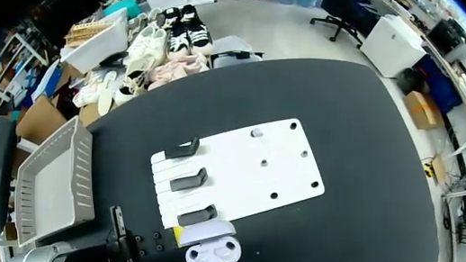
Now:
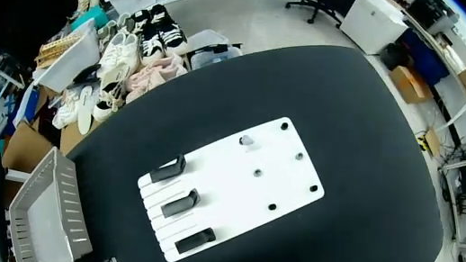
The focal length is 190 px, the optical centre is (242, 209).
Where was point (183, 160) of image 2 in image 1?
[196, 143]
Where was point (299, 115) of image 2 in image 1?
[308, 118]
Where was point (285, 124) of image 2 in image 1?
[294, 124]
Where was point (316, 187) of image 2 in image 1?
[317, 184]
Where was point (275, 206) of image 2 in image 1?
[277, 195]
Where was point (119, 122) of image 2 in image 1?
[139, 106]
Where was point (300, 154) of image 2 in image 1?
[305, 152]
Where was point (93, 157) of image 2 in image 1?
[109, 133]
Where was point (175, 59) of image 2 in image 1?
[200, 58]
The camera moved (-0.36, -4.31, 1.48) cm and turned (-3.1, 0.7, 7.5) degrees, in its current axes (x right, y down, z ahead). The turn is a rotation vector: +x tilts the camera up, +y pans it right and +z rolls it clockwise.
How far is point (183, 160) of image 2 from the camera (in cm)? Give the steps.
In image 1: (196, 143)
Lens distortion: too large to triangulate
Depth by eye ≈ 28.0 cm
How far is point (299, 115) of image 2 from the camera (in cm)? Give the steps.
In image 1: (308, 118)
Lens distortion: too large to triangulate
Depth by eye ≈ 32.2 cm
